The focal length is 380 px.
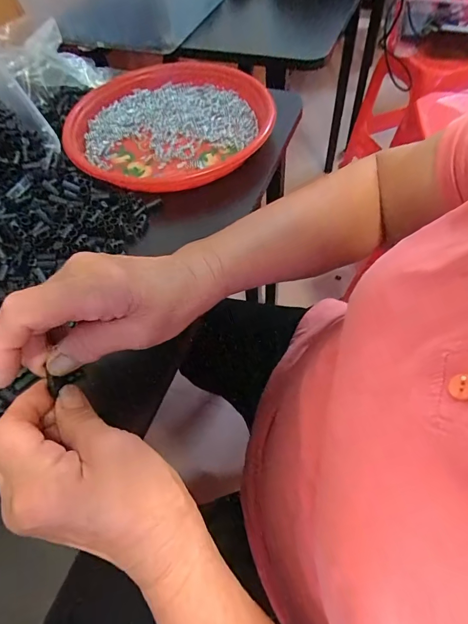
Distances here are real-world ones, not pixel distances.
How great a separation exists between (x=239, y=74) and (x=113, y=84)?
163 mm

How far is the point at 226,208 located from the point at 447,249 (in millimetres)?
256

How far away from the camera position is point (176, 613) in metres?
0.190

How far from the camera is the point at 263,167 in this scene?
1.390 feet

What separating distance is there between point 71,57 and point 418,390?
1.814 ft

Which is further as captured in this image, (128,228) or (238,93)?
(238,93)

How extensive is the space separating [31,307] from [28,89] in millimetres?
397

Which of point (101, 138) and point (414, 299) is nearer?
point (414, 299)

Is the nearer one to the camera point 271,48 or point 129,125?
point 129,125

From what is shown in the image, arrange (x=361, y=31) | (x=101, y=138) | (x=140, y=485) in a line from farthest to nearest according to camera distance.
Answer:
1. (x=361, y=31)
2. (x=101, y=138)
3. (x=140, y=485)

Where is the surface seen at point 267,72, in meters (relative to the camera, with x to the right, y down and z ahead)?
(0.051, -0.360, 0.571)

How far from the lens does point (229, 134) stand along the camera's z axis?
448 mm

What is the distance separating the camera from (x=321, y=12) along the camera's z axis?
2.759 ft

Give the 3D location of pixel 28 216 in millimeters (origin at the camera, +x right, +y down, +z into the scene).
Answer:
(-196, -92, 363)

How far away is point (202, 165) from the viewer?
0.420m

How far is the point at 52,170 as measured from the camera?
0.387 metres

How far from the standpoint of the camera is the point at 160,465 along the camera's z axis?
0.700 feet

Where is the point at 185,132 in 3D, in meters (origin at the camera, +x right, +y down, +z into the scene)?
(-0.058, -0.215, 0.454)

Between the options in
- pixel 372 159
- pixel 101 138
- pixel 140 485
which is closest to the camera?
pixel 140 485

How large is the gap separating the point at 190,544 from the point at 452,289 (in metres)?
0.195

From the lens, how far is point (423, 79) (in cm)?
108.6

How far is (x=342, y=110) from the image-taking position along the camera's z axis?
1.428m

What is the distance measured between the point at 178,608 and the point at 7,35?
64.7cm
